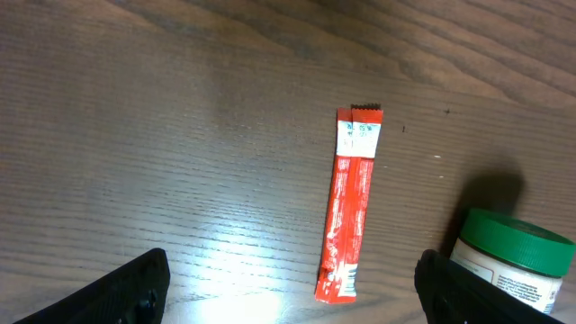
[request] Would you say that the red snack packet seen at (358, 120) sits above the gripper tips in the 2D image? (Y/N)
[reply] Y.
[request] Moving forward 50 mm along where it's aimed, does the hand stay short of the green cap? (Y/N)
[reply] Y
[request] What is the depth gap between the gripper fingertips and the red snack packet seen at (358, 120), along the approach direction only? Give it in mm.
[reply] Around 135 mm forward.
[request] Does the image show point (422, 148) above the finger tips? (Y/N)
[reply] Y.
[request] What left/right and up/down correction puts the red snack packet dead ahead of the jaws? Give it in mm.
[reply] The offset is 50 mm right and 6 mm up.
